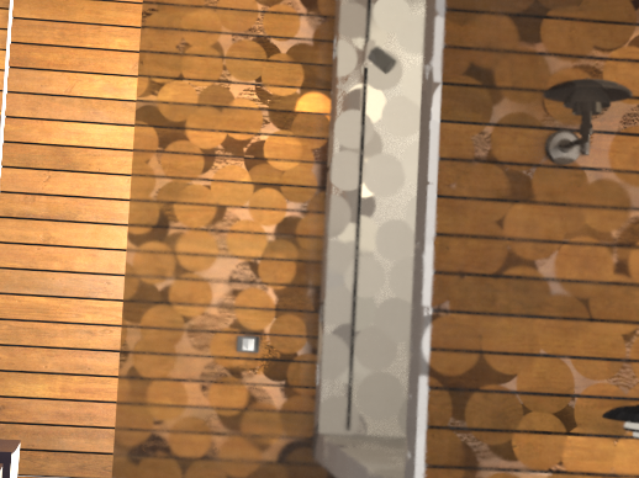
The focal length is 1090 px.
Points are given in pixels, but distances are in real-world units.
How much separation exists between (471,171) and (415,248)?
0.12m

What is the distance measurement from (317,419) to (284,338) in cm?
11

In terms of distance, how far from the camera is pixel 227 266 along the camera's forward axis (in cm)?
133

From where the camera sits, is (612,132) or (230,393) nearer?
(230,393)

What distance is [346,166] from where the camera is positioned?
1.37 m

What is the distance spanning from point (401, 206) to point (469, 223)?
0.29 feet

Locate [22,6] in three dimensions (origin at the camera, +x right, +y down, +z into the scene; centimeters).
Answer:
(-158, -124, 570)

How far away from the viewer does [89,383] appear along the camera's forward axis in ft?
18.6

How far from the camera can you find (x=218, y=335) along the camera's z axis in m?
1.33

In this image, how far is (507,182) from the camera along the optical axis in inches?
55.2

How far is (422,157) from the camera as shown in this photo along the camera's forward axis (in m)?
1.39

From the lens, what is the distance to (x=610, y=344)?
1.41 meters

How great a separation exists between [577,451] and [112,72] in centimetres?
474

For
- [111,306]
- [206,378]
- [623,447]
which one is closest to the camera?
[206,378]

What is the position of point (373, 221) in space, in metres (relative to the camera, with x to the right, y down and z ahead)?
(0.07, -0.02, 1.37)

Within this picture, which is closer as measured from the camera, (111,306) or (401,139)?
(401,139)

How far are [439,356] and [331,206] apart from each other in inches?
9.0

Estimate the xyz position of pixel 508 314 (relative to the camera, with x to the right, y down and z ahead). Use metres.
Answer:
(0.23, 0.09, 1.39)

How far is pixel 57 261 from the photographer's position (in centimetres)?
567

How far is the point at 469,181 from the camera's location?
54.8 inches

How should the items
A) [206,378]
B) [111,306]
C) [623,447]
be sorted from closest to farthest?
[206,378]
[623,447]
[111,306]

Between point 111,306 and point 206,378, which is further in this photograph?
point 111,306

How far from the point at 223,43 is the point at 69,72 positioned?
461 cm
